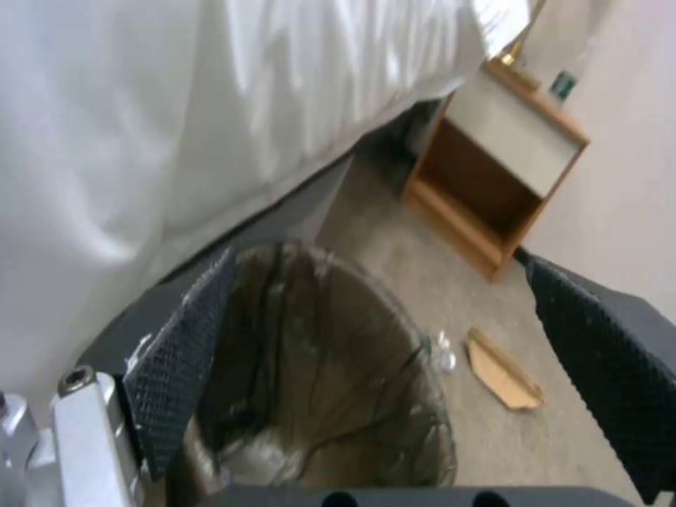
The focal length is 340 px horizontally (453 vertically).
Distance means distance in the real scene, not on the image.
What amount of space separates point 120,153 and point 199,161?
0.065m

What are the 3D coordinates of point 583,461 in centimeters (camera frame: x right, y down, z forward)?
(58.7, 36.7, 80.8)

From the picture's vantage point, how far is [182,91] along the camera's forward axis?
16.4cm

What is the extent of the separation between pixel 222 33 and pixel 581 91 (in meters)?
1.291

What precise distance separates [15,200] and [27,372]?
0.068 m

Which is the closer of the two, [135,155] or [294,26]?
[135,155]

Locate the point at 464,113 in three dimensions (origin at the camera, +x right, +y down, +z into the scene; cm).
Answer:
(36.8, -31.1, 98.9)

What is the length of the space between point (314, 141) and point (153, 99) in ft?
0.669

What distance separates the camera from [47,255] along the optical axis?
5.15 inches

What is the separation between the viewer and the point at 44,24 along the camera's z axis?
105 mm

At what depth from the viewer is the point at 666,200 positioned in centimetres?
110.1

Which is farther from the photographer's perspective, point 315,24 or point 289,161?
point 289,161

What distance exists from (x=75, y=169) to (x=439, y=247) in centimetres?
108.1

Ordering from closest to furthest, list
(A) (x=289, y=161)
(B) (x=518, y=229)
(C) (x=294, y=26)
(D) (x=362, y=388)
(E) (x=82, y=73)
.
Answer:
(E) (x=82, y=73)
(C) (x=294, y=26)
(A) (x=289, y=161)
(D) (x=362, y=388)
(B) (x=518, y=229)

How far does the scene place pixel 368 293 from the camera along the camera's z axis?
1.225 feet

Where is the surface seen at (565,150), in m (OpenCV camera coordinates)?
(0.617, -0.215, 0.916)

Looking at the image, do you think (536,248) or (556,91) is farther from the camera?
(536,248)

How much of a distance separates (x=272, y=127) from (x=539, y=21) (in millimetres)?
1184

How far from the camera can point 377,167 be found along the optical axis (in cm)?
126.4

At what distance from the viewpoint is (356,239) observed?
925mm

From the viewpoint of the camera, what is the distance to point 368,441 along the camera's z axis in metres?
0.396

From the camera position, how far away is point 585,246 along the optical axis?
1245mm

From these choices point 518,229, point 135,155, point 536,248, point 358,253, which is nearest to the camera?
point 135,155
